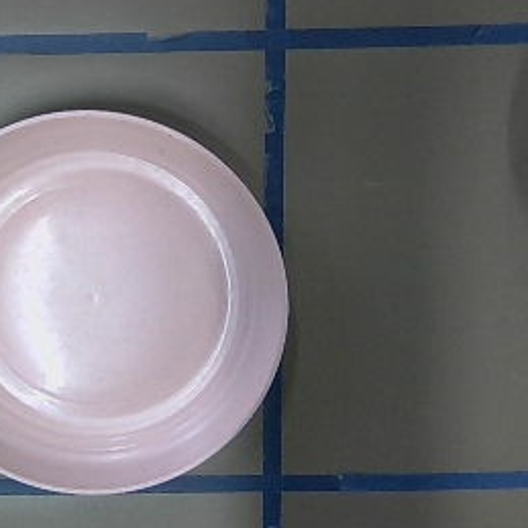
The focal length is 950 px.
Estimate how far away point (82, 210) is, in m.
0.495
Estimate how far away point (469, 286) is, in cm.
50.0
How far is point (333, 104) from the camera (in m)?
0.483
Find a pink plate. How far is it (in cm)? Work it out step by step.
Location: (90, 292)
Endpoints: (89, 111), (89, 492)
Size in the image = 492 - 111 = 381 px
Real size ≈ 20.1 cm
Depth = focal length × real size / size in the image = 950 × 20.1 / 381 = 50.1 cm
